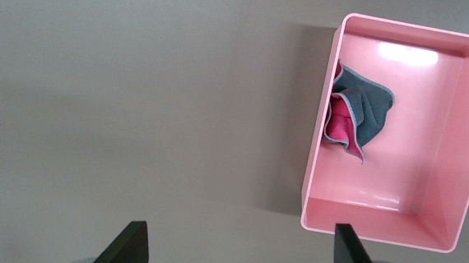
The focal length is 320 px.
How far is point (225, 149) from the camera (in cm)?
56.4
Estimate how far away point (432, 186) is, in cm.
55.5
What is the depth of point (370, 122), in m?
0.503
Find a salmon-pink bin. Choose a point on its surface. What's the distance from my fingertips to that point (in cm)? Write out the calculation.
Where the fingertips would meet: at (244, 230), depth ≈ 16.4 cm
Salmon-pink bin: at (406, 197), depth ≈ 57.2 cm
Ahead = object depth - fingertip depth = 57.2 - 16.4 = 40.8 cm
Right of the fingertips ≈ 26.7 cm
Down from the fingertips ≈ 9.0 cm
Distance = √(ahead² + right² + down²) = √(40.8² + 26.7² + 9.0²) = 49.6 cm
